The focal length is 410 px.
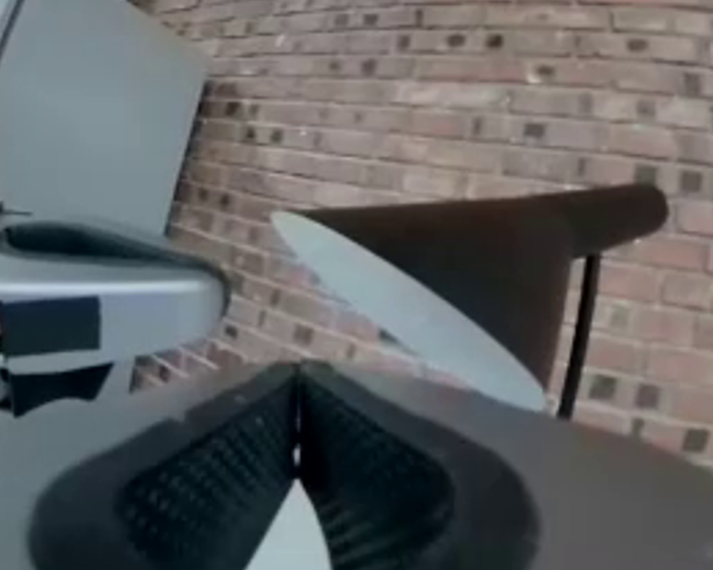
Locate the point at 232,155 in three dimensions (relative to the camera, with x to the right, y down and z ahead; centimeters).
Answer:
(-30.3, -30.6, 95.1)

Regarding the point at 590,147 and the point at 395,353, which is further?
the point at 395,353

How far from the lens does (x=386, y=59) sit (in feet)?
2.587

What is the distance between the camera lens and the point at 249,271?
3.081ft

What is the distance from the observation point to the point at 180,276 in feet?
0.515

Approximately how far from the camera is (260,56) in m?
0.913

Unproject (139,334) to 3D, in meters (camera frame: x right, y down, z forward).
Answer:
(-0.084, 0.023, 0.155)

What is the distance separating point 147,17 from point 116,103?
0.202 metres

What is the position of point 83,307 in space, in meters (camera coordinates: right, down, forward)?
(-0.097, 0.013, 0.137)

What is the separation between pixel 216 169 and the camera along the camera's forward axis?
0.974 meters

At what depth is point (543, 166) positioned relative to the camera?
0.695 meters

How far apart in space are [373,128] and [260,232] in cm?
34.5

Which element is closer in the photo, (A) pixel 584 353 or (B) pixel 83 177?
(A) pixel 584 353

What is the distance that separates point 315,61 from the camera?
2.803 feet

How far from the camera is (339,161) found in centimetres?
84.2

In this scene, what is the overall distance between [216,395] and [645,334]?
2.476ft

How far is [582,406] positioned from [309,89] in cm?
82.4

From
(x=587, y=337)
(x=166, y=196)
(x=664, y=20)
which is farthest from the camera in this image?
(x=166, y=196)

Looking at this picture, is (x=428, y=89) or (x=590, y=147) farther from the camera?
(x=428, y=89)

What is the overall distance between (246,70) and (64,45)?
47.8 centimetres

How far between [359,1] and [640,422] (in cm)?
100.5

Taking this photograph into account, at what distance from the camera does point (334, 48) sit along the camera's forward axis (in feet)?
2.737

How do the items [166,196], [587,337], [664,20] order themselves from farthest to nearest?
[166,196]
[664,20]
[587,337]
